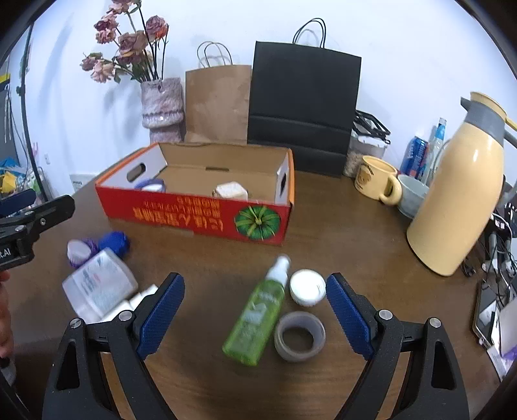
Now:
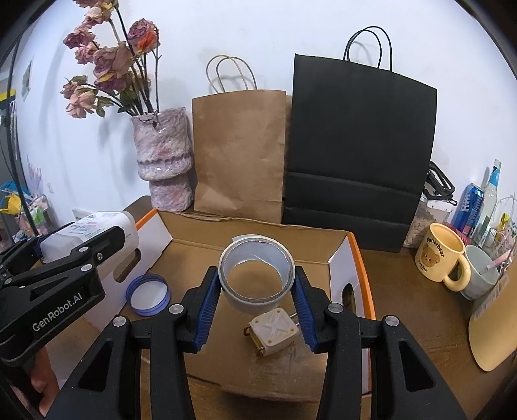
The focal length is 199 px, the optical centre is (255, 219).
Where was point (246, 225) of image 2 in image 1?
[219, 147]
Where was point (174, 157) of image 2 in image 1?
[171, 111]
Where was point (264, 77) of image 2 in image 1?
[238, 56]
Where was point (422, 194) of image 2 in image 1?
[353, 131]
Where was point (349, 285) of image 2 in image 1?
[284, 177]
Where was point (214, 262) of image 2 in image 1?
[196, 174]
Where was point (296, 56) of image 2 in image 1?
[257, 42]
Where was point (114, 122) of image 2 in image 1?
[120, 91]
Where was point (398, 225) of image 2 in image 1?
[336, 155]
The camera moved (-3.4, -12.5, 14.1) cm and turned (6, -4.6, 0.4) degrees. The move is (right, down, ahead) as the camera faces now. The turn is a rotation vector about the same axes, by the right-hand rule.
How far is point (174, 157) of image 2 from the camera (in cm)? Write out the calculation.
Same point in image 1: (171, 111)
Lens distortion: too large to triangulate
Depth by eye ≈ 36.7 cm
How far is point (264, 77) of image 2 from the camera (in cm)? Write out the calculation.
Same point in image 1: (238, 56)
Lens distortion: too large to triangulate
Depth by eye ≈ 32.6 cm
